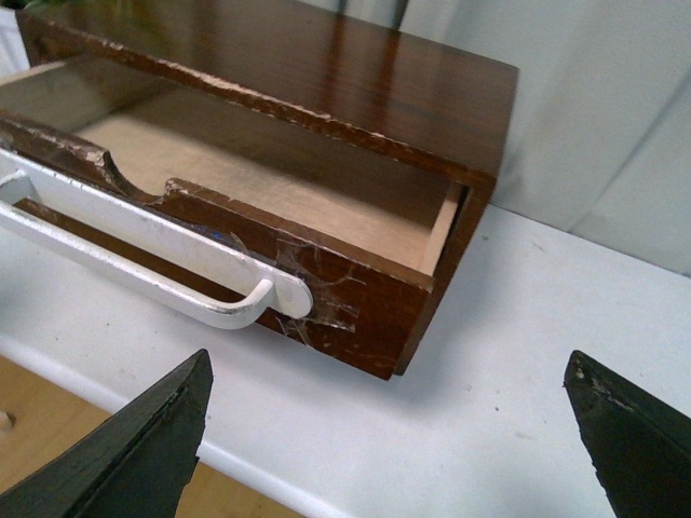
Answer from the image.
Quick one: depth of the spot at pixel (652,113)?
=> Maybe 46.4 cm.
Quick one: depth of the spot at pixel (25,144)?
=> Maybe 23.3 cm.
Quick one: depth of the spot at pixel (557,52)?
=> Maybe 46.9 cm.
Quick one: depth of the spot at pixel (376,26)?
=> Maybe 47.1 cm.
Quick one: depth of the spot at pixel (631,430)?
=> Maybe 8.0 cm.
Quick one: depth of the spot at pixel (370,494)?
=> Maybe 31.0 cm.
